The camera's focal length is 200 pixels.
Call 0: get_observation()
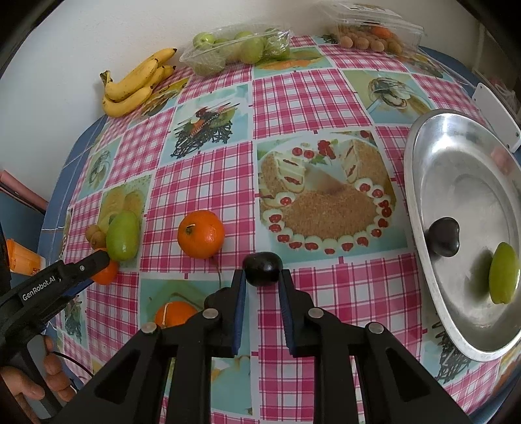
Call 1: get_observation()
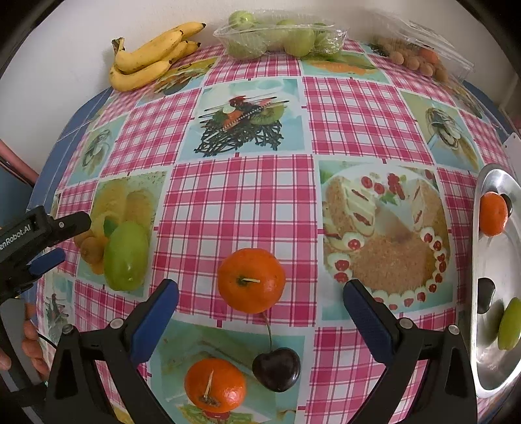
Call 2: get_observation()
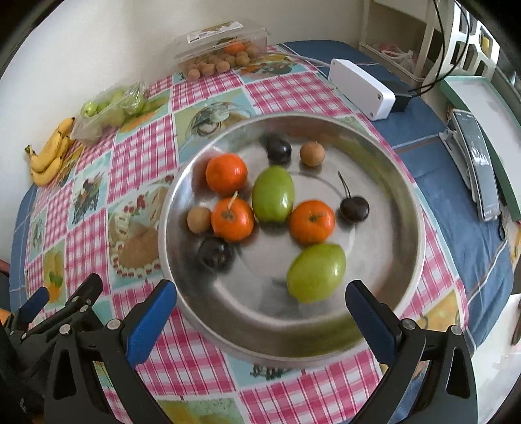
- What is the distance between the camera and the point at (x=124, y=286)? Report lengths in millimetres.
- 178mm
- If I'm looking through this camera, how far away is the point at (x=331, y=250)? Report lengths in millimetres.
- 137mm
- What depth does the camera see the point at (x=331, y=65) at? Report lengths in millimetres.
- 223mm
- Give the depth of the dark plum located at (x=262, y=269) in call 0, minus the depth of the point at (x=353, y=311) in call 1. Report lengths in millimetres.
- 28mm
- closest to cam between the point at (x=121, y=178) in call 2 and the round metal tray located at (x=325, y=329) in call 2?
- the round metal tray located at (x=325, y=329) in call 2
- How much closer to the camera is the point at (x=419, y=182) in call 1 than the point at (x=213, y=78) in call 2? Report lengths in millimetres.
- 168mm
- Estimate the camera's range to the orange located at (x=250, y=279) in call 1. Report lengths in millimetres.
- 94mm
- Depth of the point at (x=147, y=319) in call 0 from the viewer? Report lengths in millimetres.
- 150mm
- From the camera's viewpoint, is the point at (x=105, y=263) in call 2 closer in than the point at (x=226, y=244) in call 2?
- no
